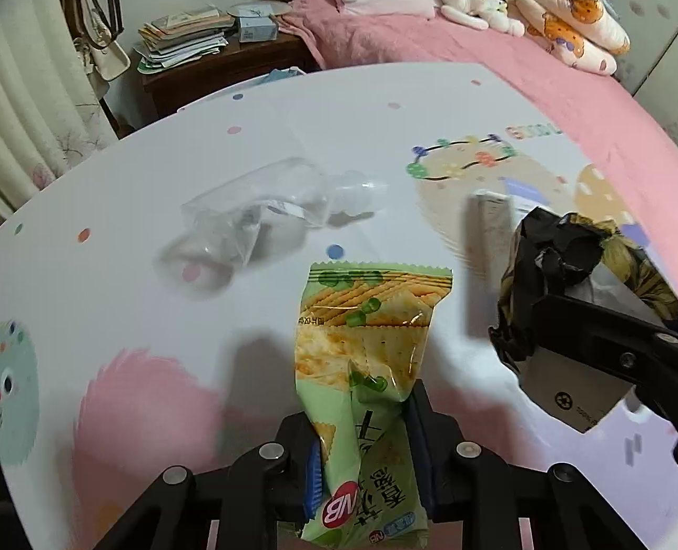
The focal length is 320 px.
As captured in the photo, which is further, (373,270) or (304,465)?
(373,270)

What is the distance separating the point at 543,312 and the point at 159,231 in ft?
0.68

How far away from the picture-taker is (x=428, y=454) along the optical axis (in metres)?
0.07

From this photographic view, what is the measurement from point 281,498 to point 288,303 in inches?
4.39

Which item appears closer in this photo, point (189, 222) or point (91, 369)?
point (91, 369)

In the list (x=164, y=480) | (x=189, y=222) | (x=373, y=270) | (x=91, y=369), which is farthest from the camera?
(x=189, y=222)

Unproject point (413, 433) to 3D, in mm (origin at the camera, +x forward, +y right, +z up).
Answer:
(83, 21, -45)

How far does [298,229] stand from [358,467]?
0.14 metres

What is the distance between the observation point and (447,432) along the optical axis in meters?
0.08

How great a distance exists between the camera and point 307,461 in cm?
7.3

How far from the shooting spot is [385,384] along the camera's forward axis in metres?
0.10

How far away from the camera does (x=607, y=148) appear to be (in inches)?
22.98

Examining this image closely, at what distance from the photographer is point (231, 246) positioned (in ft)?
0.58

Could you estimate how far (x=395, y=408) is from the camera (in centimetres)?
9.6

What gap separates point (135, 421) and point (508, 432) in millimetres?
197

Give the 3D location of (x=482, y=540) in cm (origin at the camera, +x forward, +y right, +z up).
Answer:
(4.1, 2.6, -4.9)

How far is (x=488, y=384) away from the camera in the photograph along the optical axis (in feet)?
0.50

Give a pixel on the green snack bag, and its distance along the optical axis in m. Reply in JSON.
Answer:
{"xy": [364, 371], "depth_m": 0.097}
